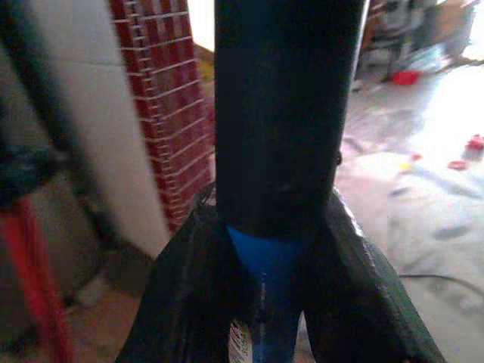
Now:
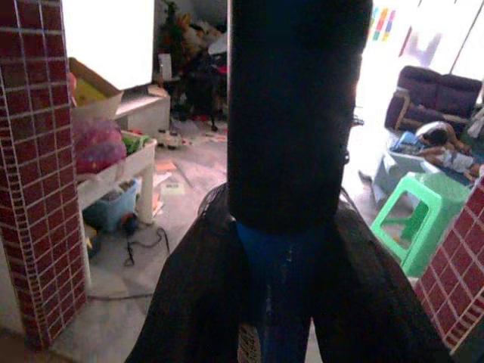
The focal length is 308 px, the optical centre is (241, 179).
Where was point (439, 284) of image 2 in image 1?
out of view
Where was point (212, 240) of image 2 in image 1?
on the gripper
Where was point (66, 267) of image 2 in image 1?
hidden
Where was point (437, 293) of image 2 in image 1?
out of view
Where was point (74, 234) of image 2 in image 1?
hidden
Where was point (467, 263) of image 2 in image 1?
out of view
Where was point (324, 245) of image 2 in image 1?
on the gripper
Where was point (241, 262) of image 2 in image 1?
on the gripper
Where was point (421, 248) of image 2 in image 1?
out of view
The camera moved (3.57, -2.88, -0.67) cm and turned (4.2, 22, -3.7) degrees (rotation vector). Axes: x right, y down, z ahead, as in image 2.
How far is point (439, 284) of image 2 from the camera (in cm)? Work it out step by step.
Match in image 1: out of view, so can't triangulate
Depth by eye ≈ 62.7 cm
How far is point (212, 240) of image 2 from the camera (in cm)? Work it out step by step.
Match in image 1: it moves with the camera, so can't triangulate
Depth by eye ≈ 6.6 cm
